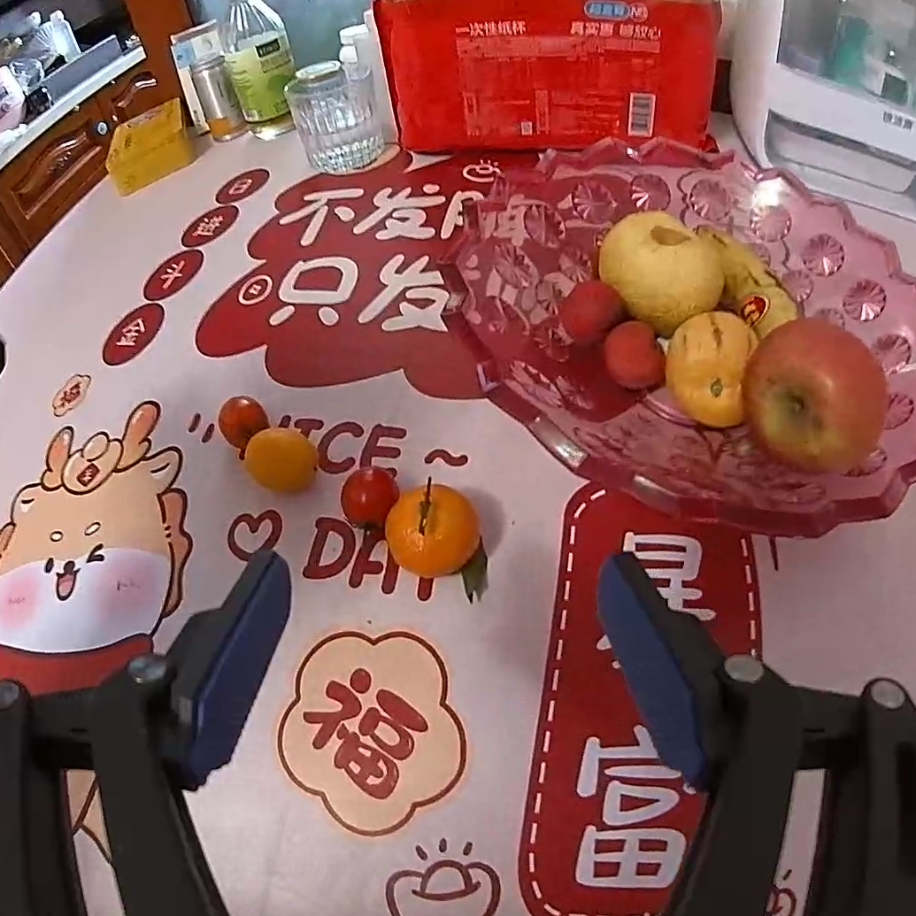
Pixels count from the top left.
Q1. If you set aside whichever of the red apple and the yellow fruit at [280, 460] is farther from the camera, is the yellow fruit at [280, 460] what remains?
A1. no

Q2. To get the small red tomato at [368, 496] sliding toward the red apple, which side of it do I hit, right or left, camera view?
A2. left

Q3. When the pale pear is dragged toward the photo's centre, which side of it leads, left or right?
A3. left

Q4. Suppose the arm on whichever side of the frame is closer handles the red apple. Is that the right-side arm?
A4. yes

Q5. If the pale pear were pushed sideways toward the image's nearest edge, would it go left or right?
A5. right

